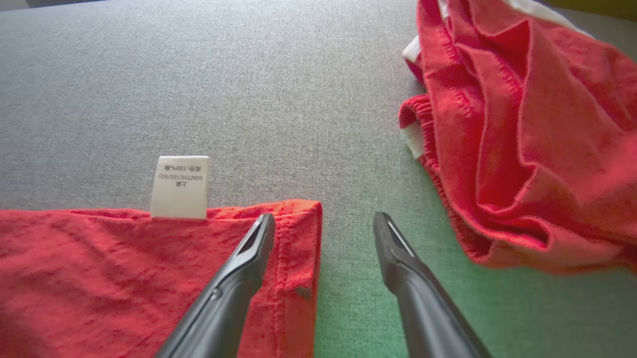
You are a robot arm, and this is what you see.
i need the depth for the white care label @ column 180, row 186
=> around 13.3 centimetres
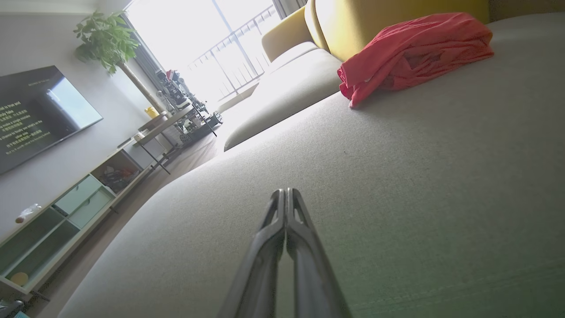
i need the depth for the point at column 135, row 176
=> around 254.9 centimetres
